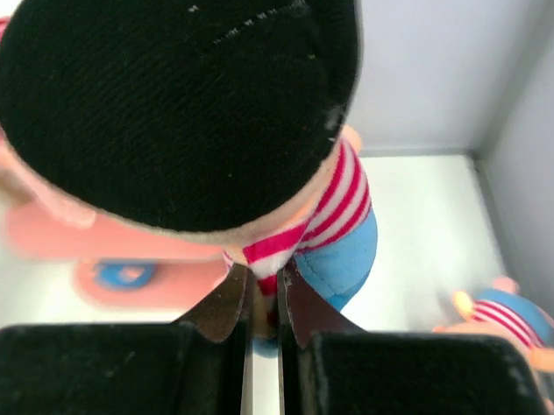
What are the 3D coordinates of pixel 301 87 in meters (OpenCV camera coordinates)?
(0.006, -0.029, 0.083)

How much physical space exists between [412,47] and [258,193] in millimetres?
561

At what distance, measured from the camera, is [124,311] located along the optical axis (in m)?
0.577

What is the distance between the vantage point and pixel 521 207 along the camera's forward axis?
22.40 inches

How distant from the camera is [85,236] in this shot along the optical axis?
43.7 cm

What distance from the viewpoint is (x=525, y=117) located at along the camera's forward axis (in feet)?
1.867

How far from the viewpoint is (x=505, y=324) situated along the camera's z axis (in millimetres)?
418

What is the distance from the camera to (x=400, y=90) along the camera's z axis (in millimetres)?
603

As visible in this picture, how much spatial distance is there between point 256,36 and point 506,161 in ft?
2.282

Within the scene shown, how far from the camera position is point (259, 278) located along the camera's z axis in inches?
4.20

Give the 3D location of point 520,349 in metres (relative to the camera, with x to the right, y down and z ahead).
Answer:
(0.279, 0.164, 0.388)

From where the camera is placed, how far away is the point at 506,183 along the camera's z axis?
615mm

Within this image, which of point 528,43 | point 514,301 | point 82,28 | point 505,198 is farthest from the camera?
point 505,198

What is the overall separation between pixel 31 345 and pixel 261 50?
0.071 m

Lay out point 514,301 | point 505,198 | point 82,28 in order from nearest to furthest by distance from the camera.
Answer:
point 82,28 → point 514,301 → point 505,198

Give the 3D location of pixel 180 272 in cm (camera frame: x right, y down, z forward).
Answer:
(-16.3, 11.0, 57.6)

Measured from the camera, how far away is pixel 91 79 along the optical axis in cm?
7.7

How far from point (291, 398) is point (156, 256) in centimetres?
38.7

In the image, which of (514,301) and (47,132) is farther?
(514,301)

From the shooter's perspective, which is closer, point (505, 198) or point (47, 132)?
point (47, 132)

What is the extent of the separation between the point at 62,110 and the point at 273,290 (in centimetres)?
7.1

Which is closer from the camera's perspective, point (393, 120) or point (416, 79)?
point (416, 79)
